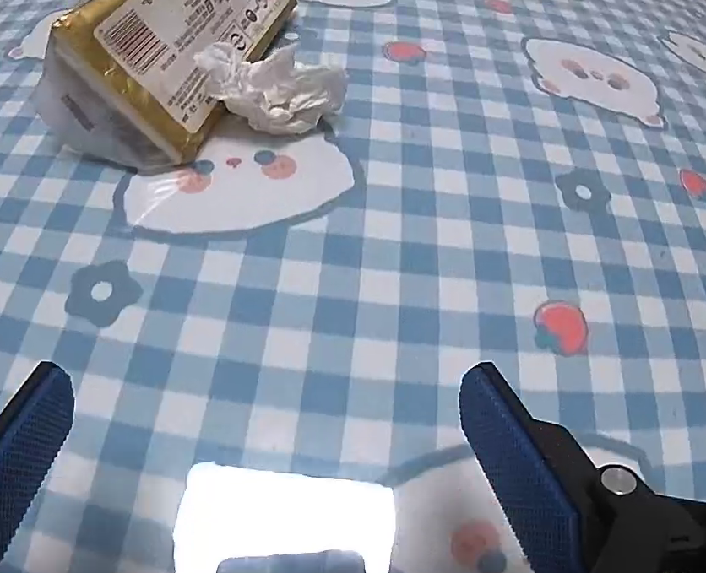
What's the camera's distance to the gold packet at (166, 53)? It's roughly 201 mm from the lens.
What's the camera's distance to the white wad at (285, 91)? It's roughly 216 mm from the lens.
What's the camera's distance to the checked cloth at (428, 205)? It's roughly 217 mm from the lens.
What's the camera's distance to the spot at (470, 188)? It's roughly 225 mm from the lens.
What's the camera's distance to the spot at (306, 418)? It's roughly 163 mm from the lens.
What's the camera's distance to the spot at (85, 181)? It's roughly 209 mm from the lens.
